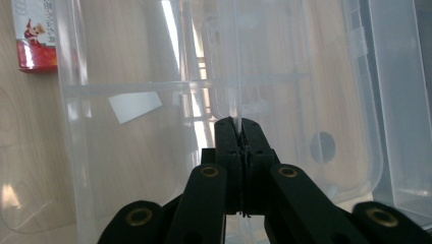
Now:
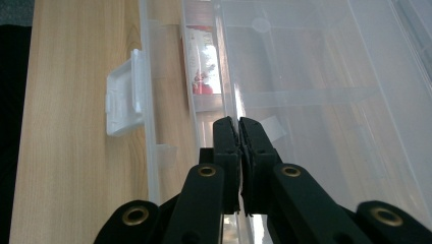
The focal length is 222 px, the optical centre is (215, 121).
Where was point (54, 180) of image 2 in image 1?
out of view
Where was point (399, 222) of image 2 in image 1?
on the gripper
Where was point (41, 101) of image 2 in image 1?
out of view
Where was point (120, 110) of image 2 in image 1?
out of view
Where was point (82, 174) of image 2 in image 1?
out of view
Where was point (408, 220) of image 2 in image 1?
on the gripper
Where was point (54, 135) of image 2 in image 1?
out of view
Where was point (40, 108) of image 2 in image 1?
out of view
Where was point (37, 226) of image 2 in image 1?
out of view
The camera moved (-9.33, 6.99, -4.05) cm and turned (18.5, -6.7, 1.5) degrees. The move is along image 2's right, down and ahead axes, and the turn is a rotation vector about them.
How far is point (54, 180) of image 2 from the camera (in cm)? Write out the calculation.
Same point in image 1: out of view, so can't triangulate
Depth by eye ≈ 23.4 cm
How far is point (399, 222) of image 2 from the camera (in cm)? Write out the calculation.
Same point in image 1: it moves with the camera, so can't triangulate
Depth by eye ≈ 5.4 cm
